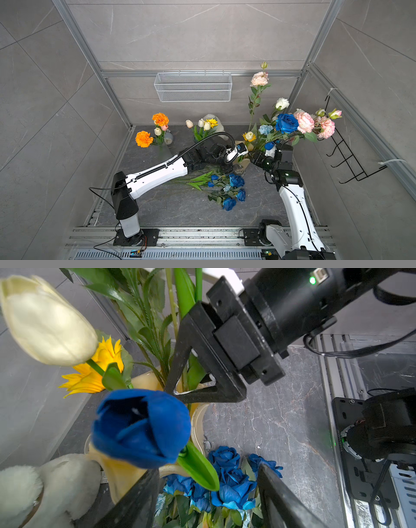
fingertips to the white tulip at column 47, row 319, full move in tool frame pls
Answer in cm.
left 8.3 centimeters, up 8.6 centimeters, forward 2.1 centimeters
